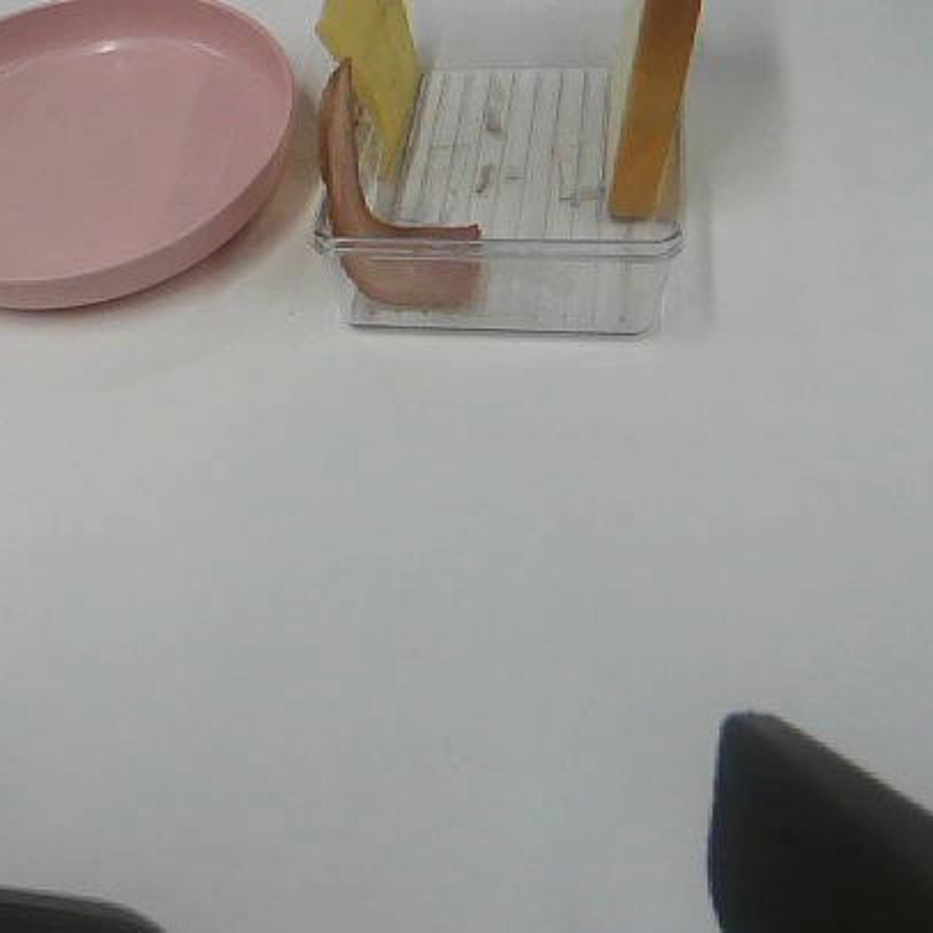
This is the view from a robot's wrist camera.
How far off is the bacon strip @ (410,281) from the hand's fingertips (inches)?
13.3 in.
